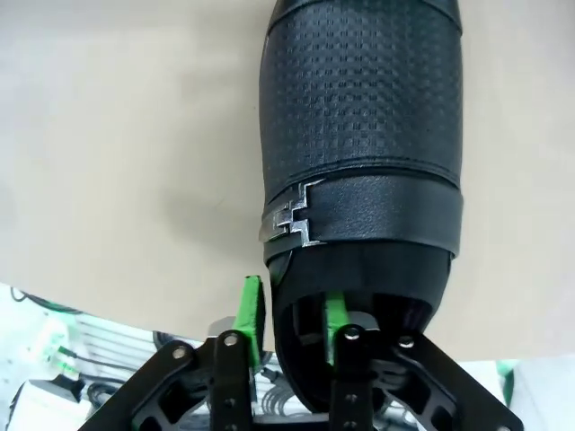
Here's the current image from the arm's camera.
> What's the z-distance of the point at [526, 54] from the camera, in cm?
That's 14.0 centimetres.
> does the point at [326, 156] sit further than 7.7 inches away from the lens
no
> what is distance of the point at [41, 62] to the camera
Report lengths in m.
About 0.148 metres.
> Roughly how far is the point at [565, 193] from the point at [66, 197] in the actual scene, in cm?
Just about 37.3 centimetres.
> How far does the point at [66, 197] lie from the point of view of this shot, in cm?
Depth: 19.6 centimetres.
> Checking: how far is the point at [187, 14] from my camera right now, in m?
I'd say 0.142 metres.
